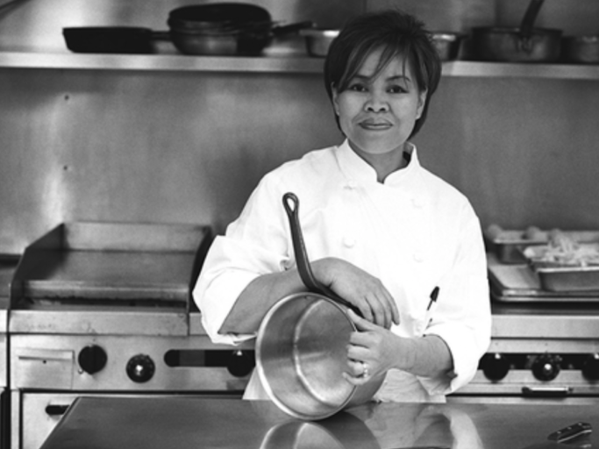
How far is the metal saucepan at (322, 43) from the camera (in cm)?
388.1
